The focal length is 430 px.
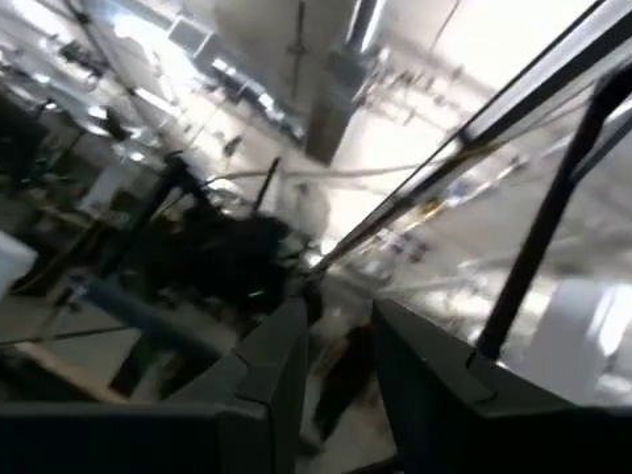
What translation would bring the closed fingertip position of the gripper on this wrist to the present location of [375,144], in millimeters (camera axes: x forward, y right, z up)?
(2961, 418, 683)

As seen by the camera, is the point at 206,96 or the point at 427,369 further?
the point at 206,96

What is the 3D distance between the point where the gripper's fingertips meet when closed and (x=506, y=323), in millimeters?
753

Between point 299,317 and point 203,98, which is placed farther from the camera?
point 203,98

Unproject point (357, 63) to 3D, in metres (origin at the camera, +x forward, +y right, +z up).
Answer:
(2.544, 0.244, 1.028)

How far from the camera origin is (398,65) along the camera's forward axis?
2.43 m

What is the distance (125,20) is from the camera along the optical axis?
10.471 ft

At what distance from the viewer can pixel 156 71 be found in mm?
3438

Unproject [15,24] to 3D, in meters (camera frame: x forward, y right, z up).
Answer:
(3.447, -2.505, 1.770)

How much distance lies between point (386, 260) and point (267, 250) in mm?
3306

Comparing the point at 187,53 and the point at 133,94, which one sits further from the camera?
the point at 133,94

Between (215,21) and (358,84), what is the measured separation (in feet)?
3.61

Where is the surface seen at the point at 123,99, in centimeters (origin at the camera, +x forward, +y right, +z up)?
(361.7, -166.5, 118.6)

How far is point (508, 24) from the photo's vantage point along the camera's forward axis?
1.92m

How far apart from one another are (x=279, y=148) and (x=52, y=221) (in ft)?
6.09

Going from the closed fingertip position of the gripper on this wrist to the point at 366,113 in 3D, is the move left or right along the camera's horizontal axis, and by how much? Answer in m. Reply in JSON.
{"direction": "right", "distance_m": 0.328}

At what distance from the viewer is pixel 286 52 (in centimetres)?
278.0

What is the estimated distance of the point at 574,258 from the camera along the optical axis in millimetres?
2939

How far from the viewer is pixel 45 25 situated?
3.45 meters

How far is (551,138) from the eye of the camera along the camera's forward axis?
92.22 inches

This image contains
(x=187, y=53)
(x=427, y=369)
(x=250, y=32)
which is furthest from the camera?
(x=187, y=53)

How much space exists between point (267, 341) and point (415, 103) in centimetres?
271.3

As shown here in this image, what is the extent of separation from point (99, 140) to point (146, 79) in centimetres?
64.2

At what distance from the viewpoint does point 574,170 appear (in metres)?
0.76

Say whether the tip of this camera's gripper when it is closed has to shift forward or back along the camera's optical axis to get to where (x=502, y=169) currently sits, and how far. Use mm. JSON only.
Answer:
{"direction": "forward", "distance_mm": 2587}

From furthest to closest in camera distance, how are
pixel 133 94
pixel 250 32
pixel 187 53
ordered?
pixel 133 94, pixel 187 53, pixel 250 32

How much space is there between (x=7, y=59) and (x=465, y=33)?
3510 millimetres
